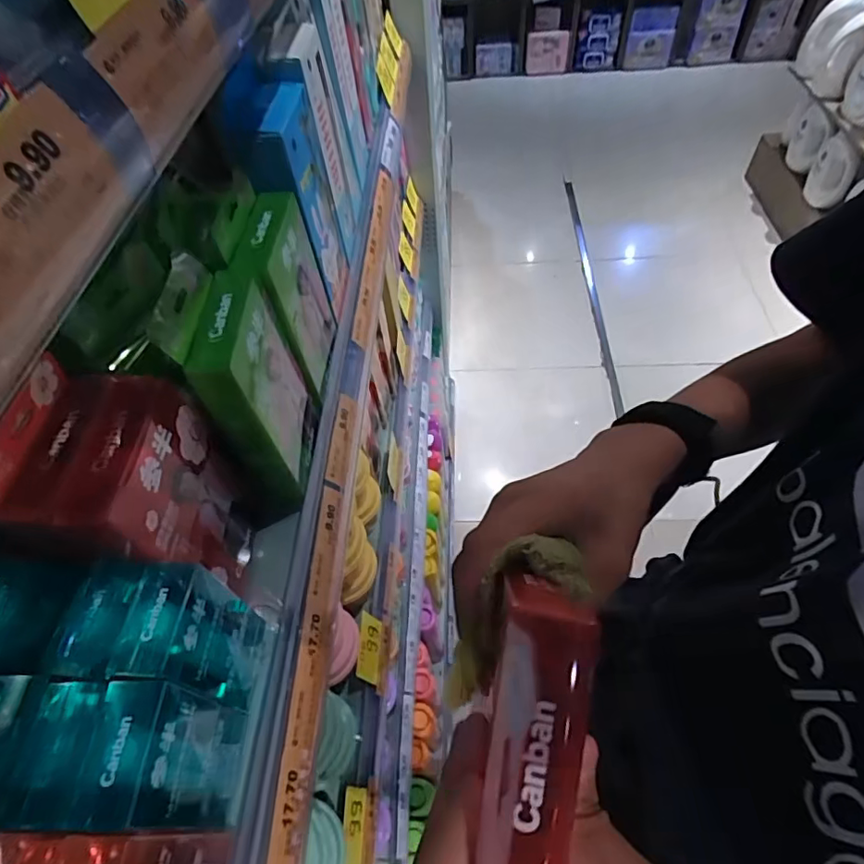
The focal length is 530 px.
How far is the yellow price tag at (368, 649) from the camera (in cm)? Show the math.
Opposite edges: (373, 616), (366, 682)
Physical span ≈ 7.7 cm
Span in pixels = √((373 - 366)² + (682 - 616)²) = 66 px
Depth = focal length · physical span / span in pixels = 530 · 7.7 / 66 = 61.8 cm
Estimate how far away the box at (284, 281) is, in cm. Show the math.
Opposite edges: (254, 199), (319, 397)
Physical span ≈ 15.9 cm
Span in pixels = √((319 - 254)² + (397 - 199)²) = 208 px
Depth = focal length · physical span / span in pixels = 530 · 15.9 / 208 = 40.5 cm
